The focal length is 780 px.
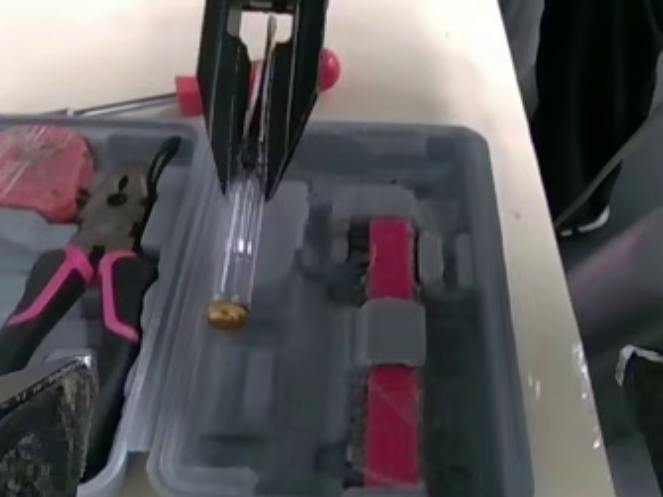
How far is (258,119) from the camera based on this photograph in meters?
0.309

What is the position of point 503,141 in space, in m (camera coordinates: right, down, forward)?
(0.084, -0.052, 0.395)

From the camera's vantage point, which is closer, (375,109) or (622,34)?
(375,109)

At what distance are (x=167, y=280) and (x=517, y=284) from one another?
140 millimetres

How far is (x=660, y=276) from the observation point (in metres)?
0.450

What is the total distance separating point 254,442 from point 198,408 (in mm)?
23

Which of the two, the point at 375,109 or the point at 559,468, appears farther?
the point at 375,109

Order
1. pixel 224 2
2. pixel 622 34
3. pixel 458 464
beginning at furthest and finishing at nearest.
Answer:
pixel 622 34
pixel 224 2
pixel 458 464

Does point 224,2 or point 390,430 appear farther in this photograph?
point 224,2

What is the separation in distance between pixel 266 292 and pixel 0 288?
10.6 cm

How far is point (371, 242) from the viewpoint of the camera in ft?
1.006

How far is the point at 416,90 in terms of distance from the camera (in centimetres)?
42.4

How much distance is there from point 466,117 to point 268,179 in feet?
0.478

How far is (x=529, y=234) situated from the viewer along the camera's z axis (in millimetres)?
345

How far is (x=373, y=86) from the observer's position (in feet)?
1.399

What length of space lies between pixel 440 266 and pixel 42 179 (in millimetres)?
175

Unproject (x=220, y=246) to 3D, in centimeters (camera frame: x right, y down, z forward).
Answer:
(-4.4, 0.0, 30.7)

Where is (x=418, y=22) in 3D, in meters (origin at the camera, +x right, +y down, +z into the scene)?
(0.051, -0.133, 0.478)

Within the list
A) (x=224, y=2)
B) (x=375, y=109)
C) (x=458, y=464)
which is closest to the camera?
(x=458, y=464)

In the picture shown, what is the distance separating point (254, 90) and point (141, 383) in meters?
0.130

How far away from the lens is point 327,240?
314mm

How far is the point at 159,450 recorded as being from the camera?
0.240m

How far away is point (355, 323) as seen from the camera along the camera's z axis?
28.1 centimetres
